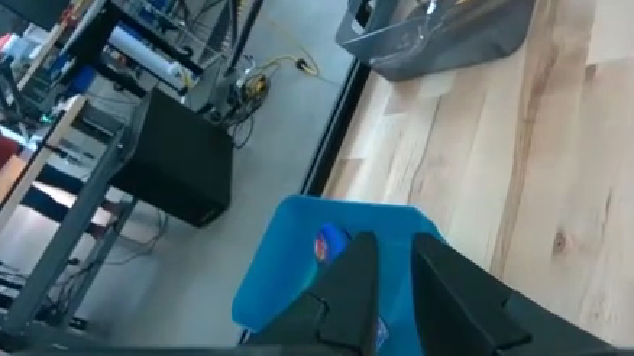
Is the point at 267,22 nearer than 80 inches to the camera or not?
Nope
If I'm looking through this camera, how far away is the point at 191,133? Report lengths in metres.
Close to 2.674 metres.
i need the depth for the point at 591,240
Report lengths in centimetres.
The depth is 29.5 centimetres.
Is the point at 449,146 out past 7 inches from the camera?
Yep
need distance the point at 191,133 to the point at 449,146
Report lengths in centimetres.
239.8 centimetres
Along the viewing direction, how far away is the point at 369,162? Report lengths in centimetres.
It's roughly 50.3 centimetres from the lens.
